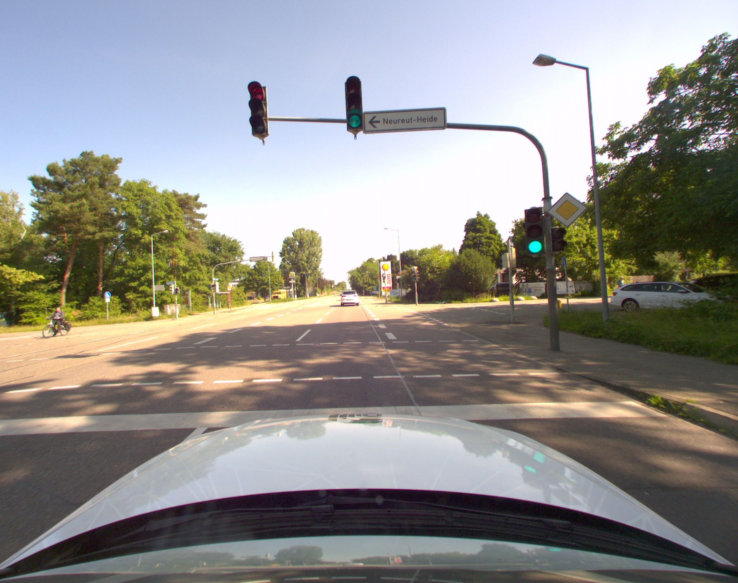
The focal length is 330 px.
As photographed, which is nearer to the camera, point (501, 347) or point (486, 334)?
point (501, 347)

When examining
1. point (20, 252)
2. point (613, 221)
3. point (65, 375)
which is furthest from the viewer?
point (20, 252)

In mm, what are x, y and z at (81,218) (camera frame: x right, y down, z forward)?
(-26654, -6653, 28925)

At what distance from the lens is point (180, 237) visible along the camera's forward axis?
3663 cm

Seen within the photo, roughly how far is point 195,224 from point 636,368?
4937 cm

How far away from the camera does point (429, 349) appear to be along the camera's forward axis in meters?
8.64

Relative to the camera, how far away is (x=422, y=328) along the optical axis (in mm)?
13182

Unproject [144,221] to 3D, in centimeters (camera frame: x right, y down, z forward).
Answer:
(-2409, -742, 3382)

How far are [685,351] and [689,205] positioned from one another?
351 inches

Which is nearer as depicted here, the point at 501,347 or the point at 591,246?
the point at 501,347

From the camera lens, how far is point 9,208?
32.7 metres

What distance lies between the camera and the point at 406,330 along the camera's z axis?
12.7 m

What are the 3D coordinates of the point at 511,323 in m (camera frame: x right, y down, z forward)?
(6.01, 1.32, 14.39)

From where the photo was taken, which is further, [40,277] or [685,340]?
[40,277]

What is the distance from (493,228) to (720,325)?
107ft

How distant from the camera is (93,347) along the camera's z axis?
11.4 m

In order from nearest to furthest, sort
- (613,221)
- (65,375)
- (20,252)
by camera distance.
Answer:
(65,375)
(613,221)
(20,252)

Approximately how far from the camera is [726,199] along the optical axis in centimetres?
1151

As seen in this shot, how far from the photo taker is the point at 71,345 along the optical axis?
12.7 metres

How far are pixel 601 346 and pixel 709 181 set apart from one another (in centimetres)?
881

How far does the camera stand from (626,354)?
25.3 feet

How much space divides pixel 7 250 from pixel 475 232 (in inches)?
1883

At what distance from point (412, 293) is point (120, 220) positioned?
124ft
